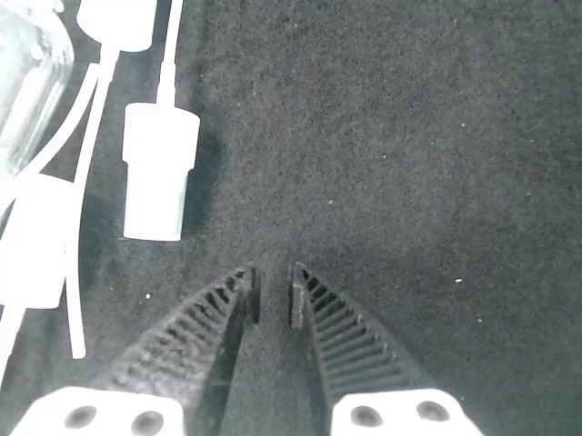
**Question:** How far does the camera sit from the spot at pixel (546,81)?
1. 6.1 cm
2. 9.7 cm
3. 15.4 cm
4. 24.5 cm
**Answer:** 3.

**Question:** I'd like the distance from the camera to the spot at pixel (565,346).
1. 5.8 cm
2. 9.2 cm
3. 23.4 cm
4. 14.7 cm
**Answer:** 4.

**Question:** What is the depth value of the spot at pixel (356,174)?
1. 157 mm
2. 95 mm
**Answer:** 1.

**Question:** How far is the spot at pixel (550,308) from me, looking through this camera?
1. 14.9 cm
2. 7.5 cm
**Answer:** 1.

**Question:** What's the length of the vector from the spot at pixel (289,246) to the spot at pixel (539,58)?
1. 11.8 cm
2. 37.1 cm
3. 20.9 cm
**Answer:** 1.

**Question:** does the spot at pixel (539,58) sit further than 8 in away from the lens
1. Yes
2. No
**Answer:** 2.

